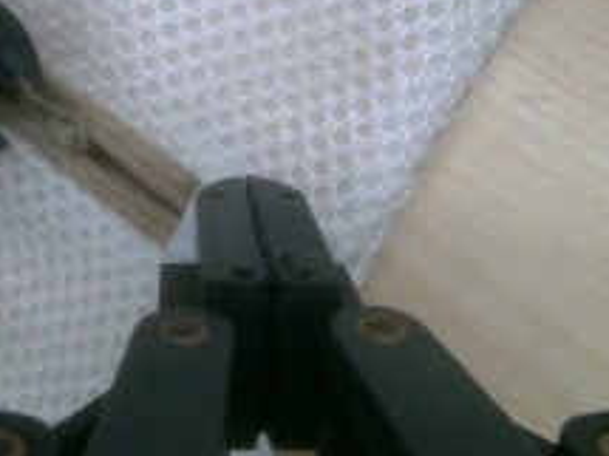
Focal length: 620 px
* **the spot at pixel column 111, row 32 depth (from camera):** 104 millimetres
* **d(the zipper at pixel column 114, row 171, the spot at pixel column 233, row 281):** 46 millimetres
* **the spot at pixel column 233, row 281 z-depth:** 69 millimetres
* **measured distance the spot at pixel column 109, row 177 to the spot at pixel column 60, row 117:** 14 millimetres
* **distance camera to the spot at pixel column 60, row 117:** 103 millimetres
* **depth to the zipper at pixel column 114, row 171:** 104 millimetres
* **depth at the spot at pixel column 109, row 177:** 104 millimetres
